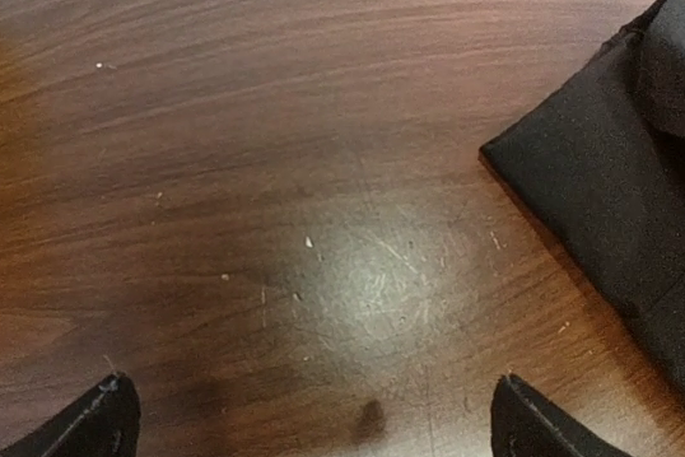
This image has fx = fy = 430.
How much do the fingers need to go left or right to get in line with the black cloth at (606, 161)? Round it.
Right 14 centimeters

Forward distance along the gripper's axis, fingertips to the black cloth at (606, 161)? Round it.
About 10 centimeters

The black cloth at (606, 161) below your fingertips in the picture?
No

